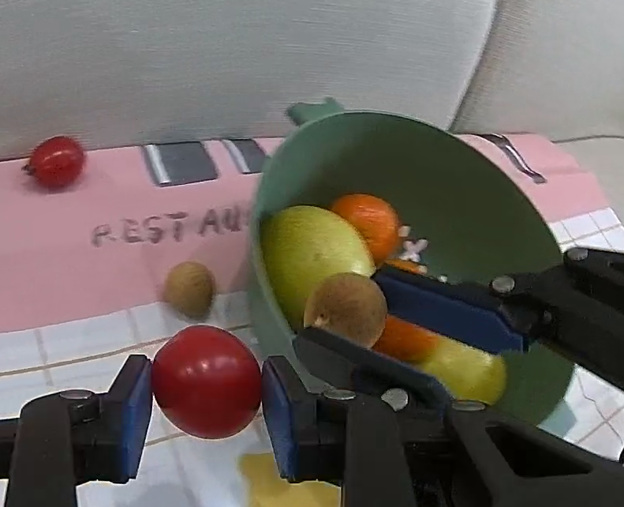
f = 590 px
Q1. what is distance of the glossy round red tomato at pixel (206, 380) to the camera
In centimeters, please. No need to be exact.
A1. 13cm

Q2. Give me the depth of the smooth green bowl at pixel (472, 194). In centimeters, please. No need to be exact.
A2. 34cm

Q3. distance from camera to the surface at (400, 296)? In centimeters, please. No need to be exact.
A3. 18cm

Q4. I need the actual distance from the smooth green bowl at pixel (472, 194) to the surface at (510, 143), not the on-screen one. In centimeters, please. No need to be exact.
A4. 19cm

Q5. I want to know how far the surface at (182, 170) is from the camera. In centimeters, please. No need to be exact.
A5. 34cm

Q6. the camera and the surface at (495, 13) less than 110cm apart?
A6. yes

